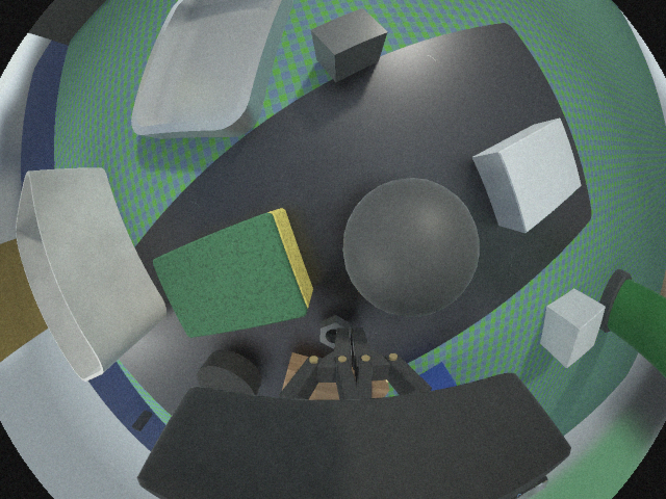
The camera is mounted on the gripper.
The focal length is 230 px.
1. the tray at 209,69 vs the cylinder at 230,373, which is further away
The farther one is the cylinder.
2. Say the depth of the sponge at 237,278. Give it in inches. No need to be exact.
About 5 in.
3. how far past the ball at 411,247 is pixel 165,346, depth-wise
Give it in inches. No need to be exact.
I'd say 4 in.
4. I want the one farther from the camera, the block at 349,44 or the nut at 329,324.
Farther: the nut
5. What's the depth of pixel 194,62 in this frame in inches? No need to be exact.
Pixel 194,62 sits about 4 in away.
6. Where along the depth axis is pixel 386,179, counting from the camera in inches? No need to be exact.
Looks like 5 in.
